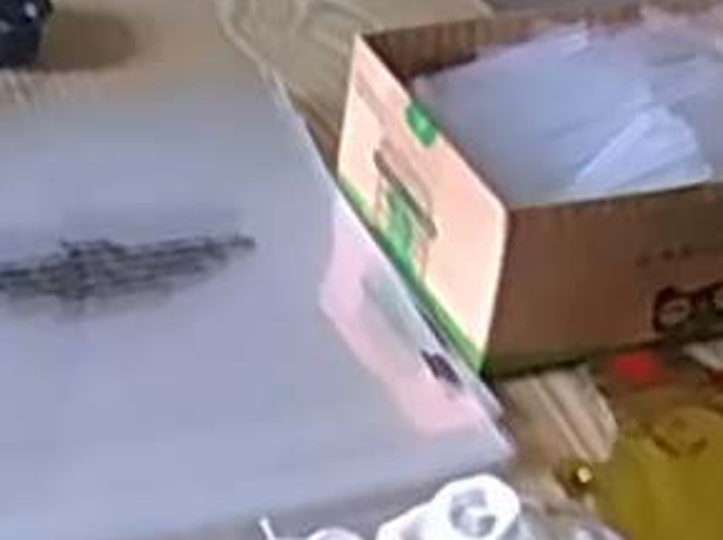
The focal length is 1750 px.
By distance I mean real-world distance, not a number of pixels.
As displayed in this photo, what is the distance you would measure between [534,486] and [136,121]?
0.238 metres

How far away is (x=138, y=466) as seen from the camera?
0.560 meters

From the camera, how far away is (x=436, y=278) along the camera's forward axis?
627 mm

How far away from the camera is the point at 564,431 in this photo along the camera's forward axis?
59.7 cm

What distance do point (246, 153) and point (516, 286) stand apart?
151mm

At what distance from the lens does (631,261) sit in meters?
0.611

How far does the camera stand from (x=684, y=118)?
0.628 meters

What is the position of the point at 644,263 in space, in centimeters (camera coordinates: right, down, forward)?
(9.8, -0.2, 61.3)

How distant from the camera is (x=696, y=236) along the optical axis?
2.006 ft

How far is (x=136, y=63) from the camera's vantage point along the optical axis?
2.501 feet

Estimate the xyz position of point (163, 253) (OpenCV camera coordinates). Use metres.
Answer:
(-0.072, -0.006, 0.640)

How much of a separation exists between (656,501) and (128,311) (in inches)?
7.49

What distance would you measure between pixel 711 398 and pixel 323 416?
13.6cm

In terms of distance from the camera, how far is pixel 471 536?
528 mm

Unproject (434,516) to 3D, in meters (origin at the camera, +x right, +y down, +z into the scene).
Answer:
(0.022, 0.074, 0.532)

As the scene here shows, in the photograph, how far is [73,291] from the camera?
2.032 ft
